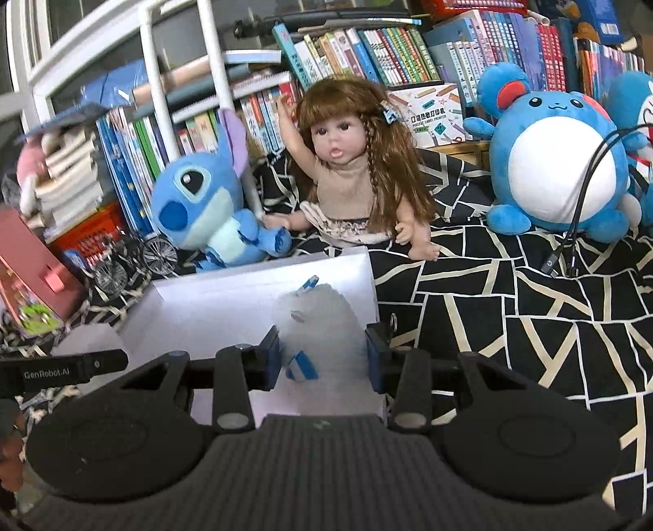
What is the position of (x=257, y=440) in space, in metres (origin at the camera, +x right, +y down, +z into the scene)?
(-0.013, 0.037, 0.054)

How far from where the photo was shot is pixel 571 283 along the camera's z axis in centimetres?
24.3

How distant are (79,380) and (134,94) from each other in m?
0.48

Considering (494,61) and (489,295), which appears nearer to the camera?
(489,295)

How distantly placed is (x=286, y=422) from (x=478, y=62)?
527mm

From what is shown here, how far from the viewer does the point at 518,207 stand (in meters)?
0.33

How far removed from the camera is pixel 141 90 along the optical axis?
393mm

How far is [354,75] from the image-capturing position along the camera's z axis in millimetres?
321

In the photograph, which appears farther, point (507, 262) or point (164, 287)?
point (164, 287)

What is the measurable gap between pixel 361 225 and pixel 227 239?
17.9 centimetres

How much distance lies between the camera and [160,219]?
1.177 ft

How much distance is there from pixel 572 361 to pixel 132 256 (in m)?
0.63

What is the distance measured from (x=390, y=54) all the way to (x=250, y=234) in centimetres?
37.0

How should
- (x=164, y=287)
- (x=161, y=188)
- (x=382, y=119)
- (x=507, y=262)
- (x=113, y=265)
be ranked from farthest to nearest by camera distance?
(x=113, y=265), (x=164, y=287), (x=161, y=188), (x=382, y=119), (x=507, y=262)

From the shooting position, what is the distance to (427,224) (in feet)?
1.19

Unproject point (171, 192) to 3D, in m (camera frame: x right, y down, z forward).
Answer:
(-0.193, -0.088, 0.346)

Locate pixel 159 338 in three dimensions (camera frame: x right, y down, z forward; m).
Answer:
(-0.200, 0.093, 0.327)

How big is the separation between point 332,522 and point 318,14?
564 millimetres

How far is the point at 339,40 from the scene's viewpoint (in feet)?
1.30

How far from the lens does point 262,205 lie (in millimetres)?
482

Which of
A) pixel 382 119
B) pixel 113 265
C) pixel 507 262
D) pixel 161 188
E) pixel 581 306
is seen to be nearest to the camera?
pixel 581 306

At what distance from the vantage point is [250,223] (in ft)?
1.28

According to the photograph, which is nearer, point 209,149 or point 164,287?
point 164,287
